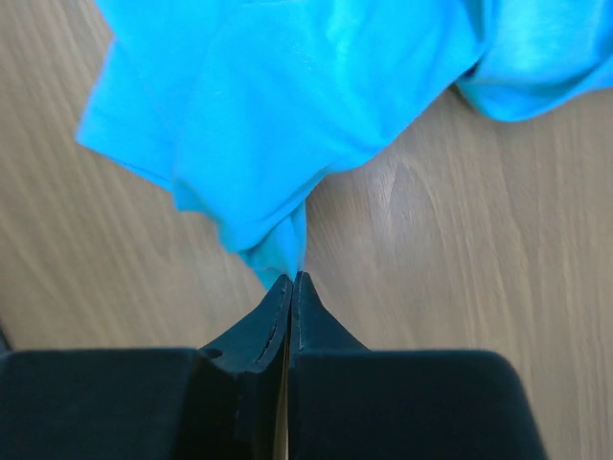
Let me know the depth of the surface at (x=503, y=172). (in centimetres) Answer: Roughly 21.4 centimetres.
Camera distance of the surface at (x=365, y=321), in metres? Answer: About 0.238 metres.
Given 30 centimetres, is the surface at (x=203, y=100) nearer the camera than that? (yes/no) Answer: yes
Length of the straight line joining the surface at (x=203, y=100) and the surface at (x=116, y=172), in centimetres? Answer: Approximately 7.3 centimetres.
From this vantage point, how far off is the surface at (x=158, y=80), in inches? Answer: Its depth is about 7.4 inches.
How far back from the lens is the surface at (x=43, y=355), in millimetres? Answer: I'd estimate 34 millimetres.
